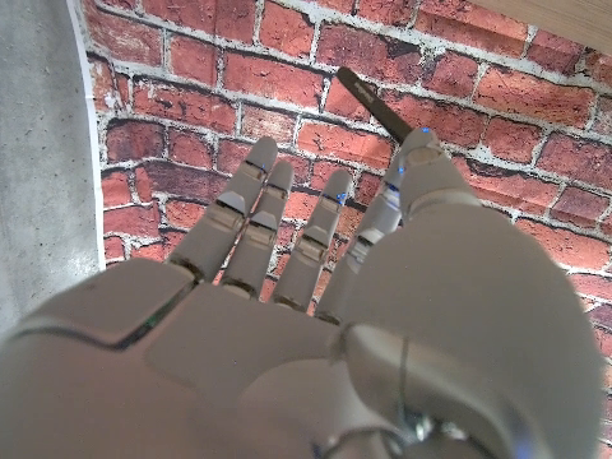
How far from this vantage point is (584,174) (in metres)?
0.492

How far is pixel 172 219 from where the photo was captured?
1.994ft

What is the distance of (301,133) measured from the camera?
1.793ft

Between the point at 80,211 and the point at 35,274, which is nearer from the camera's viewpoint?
the point at 35,274

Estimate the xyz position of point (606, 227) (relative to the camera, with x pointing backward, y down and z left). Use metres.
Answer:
(-0.508, -0.003, -0.532)

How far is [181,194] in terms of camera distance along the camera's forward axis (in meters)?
0.584

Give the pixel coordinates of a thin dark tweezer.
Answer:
[366,103]

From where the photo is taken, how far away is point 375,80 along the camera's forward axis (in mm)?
513

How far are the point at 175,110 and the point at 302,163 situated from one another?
0.251 m

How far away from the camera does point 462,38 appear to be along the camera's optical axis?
476 mm

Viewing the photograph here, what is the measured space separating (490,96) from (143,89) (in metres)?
0.601

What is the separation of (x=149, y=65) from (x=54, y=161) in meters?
0.211

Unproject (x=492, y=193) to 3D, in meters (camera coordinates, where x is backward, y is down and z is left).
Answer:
(-0.512, -0.060, -0.333)

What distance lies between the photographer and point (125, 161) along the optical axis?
44.6cm

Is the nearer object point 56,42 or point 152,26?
point 56,42

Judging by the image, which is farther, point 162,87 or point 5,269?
point 162,87

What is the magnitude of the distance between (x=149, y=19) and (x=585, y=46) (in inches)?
27.65

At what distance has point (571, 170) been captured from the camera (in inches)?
19.37
